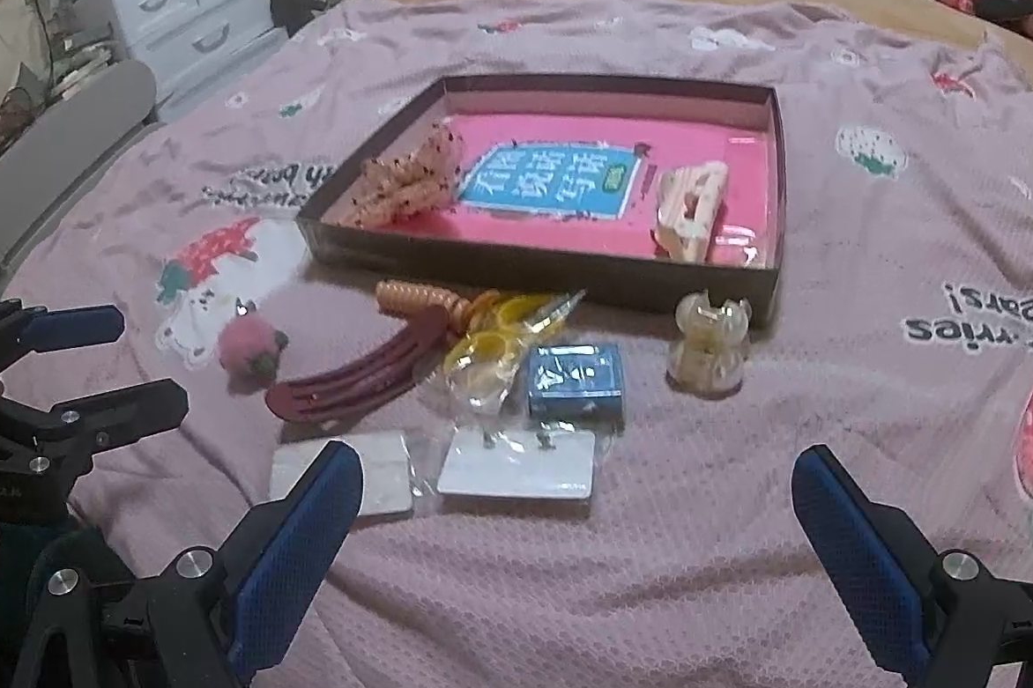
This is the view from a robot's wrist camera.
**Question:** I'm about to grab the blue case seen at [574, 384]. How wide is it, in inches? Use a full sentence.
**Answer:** Width-wise, the blue case seen at [574, 384] comes in at 1.7 in.

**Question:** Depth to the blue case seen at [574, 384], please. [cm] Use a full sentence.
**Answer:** The distance between the lens and the blue case seen at [574, 384] is 23.5 cm.

